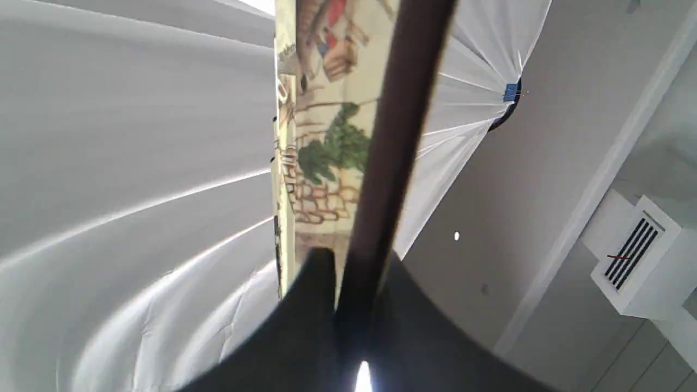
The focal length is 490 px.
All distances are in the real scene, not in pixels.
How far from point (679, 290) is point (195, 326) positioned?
2834mm

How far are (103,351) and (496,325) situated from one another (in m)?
3.178

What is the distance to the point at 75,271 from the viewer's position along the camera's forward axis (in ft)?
4.684

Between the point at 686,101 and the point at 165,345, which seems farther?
the point at 686,101

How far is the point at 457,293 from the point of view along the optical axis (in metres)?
4.420

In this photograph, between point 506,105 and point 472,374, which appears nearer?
point 472,374

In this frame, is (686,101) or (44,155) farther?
(686,101)

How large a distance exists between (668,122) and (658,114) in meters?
0.088

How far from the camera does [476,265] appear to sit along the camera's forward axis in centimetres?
420.0

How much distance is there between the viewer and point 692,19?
2.819 m

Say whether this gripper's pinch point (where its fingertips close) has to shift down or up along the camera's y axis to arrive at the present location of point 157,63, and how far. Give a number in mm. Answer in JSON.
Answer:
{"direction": "up", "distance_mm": 274}

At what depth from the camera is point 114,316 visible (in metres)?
1.575

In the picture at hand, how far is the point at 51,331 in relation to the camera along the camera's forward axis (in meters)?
1.527

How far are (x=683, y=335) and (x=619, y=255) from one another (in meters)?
0.722

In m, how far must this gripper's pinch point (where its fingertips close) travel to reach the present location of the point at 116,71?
1.179

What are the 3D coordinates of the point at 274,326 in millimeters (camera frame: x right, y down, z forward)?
(-11, 26, 80)

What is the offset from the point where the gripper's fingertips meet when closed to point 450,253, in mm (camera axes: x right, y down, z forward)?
(983, 767, 4387)

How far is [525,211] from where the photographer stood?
12.310 feet

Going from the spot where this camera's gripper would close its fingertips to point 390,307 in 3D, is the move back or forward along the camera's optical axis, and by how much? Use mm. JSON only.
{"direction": "back", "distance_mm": 34}

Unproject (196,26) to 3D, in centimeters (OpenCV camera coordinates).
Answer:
(-33.7, -32.4, 113.9)

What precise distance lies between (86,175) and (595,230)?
319.3 cm

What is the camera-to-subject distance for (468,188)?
4.257m

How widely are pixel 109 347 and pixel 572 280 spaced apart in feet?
10.304

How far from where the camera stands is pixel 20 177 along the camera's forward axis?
1.208 metres

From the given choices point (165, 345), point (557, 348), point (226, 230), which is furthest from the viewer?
point (557, 348)

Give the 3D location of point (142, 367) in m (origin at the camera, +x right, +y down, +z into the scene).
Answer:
(-0.707, 0.708, 1.752)

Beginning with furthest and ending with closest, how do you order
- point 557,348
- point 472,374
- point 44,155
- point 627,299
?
1. point 557,348
2. point 627,299
3. point 44,155
4. point 472,374
